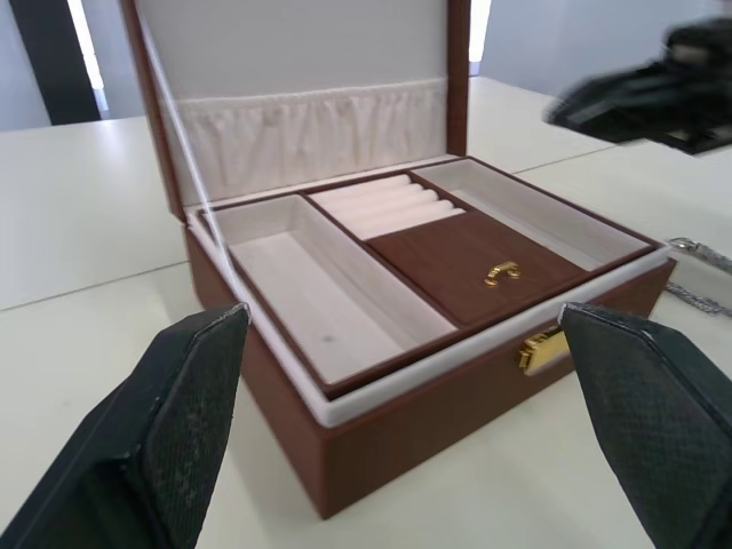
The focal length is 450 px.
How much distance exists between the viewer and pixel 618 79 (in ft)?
0.734

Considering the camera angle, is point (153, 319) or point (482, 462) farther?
point (153, 319)

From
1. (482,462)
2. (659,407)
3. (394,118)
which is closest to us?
(659,407)

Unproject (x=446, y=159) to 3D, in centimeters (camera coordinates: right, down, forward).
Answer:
(6.4, -9.1, 36.4)

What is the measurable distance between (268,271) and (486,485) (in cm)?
14.7

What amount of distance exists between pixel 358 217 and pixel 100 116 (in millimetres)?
677

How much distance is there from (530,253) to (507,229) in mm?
26

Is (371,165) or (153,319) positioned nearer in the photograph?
(153,319)

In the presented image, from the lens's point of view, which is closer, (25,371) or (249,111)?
(25,371)

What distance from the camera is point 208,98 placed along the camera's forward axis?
0.853 feet

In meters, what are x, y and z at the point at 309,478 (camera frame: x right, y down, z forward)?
(-0.022, 0.077, 0.168)

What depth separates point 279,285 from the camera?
233 millimetres

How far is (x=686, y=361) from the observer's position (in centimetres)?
6.7

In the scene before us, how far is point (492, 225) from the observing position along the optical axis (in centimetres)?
25.3

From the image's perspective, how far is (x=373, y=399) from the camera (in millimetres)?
152

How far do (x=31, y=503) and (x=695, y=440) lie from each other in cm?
8.5

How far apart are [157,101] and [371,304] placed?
158 mm

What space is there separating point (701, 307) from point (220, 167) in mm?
322

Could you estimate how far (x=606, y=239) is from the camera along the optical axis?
267 mm

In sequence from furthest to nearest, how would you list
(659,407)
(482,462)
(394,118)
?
(394,118) > (482,462) > (659,407)

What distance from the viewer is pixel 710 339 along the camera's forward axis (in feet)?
0.895

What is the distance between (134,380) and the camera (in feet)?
0.216

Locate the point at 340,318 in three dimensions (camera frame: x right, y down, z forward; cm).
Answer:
(-1.3, 2.1, 21.3)
